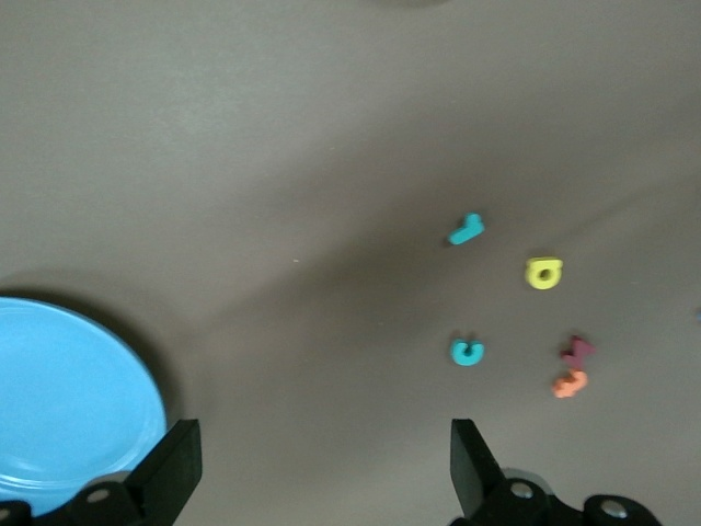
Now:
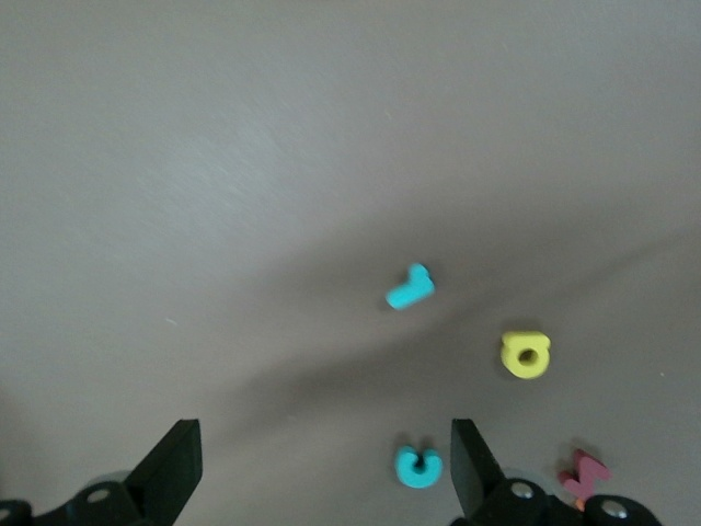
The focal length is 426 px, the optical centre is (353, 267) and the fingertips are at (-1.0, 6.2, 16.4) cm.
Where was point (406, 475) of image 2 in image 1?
[459, 357]
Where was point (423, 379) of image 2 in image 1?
[471, 293]
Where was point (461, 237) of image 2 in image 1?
[503, 191]
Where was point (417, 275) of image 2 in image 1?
[472, 221]
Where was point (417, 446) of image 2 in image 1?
[465, 338]
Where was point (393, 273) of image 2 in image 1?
[454, 219]
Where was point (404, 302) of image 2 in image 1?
[461, 240]
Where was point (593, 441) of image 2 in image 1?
[585, 330]
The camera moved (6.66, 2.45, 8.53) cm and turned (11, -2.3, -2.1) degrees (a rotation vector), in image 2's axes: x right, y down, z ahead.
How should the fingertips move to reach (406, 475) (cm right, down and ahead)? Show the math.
In image 1: (459, 357)
Lens distortion: small
With the camera's turn undone = (459, 357) rotated by (-11, 2.3, 2.1) degrees = (480, 453)
Shift in x = 480 - 406 = 74 px
Pixels from centre = 480 - 353 = 127 px
Depth = (focal length * move right - pixels from centre * move ahead) / shift = (426 * 6.66 - 127 * 8.53) / 74 = (2837.16 - 1083.31) / 74 = 1753.85 / 74 = 23.7 cm
Right of the camera = (x - centre x) * depth / focal length = (406 - 353) * 23.7 / 426 = 2.9 cm
Down from the camera = (y - centre y) * depth / focal length = (475 - 267) * 23.7 / 426 = 11.6 cm
From the fingertips = (right, down, depth) - fingertips = (2.9, 11.6, 23.7) - (-1.0, 6.2, 16.4) = (3.9, 5.4, 7.3) cm
Between the fingers? no
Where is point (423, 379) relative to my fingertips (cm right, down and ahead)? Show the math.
In image 1: (471, 293)
Lens distortion: small
With the camera's turn undone = (471, 293) rotated by (-11, 2.3, 2.1) degrees = (491, 383)
Shift in x = 491 - 423 = 68 px
Pixels from centre = 491 - 353 = 138 px
Depth = (focal length * move right - pixels from centre * move ahead) / shift = (426 * 6.66 - 138 * 8.53) / 68 = (2837.16 - 1177.14) / 68 = 1660.02 / 68 = 24.4 cm
Right of the camera = (x - centre x) * depth / focal length = (423 - 353) * 24.4 / 426 = 4.0 cm
Down from the camera = (y - centre y) * depth / focal length = (379 - 267) * 24.4 / 426 = 6.4 cm
From the fingertips = (right, down, depth) - fingertips = (4.0, 6.4, 24.4) - (-1.0, 6.2, 16.4) = (5.0, 0.2, 8.0) cm
Between the fingers? no
